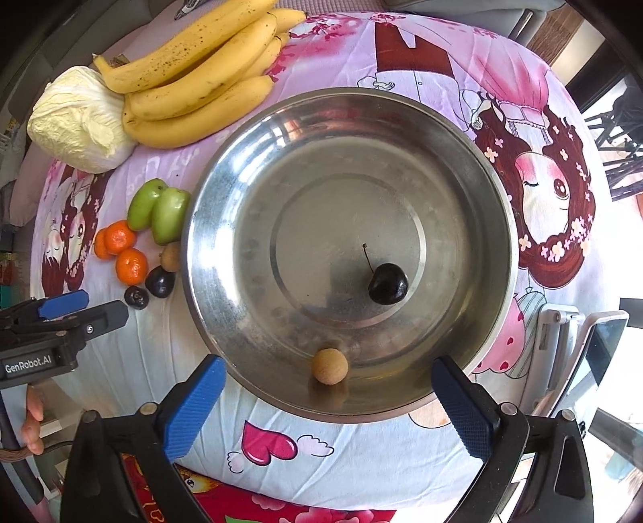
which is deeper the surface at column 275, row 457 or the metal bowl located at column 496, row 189 surface at column 275, row 457
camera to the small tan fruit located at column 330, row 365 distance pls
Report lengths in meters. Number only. 0.166
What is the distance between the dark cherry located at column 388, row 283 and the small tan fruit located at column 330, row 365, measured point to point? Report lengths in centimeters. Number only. 6.9
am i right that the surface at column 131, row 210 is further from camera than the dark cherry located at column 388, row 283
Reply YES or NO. YES
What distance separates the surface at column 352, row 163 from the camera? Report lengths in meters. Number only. 0.180
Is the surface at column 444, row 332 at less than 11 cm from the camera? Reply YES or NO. NO
